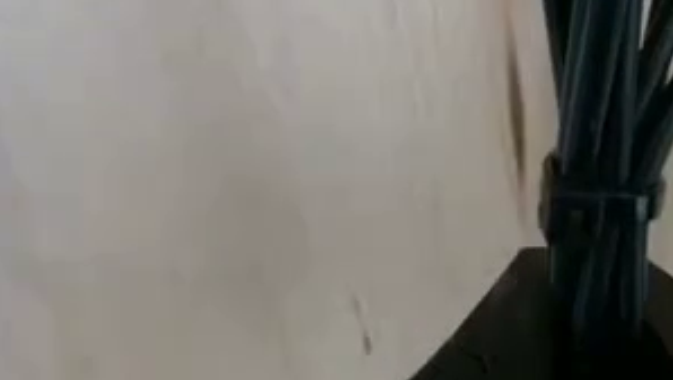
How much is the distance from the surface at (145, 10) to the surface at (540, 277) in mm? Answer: 93
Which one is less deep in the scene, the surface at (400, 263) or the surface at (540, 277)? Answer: surface at (540, 277)
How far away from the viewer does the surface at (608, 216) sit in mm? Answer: 81
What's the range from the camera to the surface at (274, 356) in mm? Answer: 151
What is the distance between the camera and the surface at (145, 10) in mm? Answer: 144
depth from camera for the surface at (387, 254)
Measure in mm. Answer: 143
